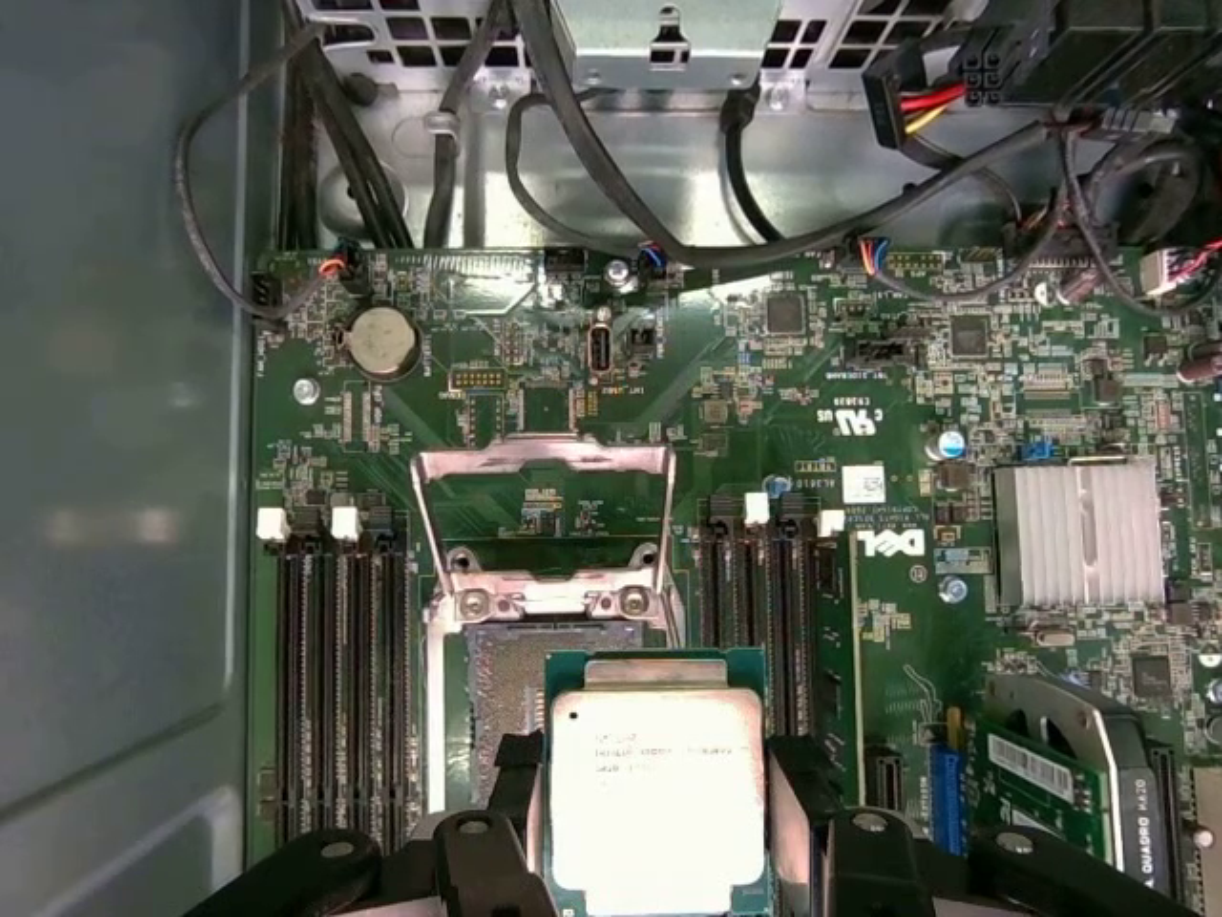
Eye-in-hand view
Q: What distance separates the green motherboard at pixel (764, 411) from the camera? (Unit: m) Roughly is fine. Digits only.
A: 0.23
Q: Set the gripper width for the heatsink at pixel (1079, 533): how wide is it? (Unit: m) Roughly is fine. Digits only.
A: 0.05
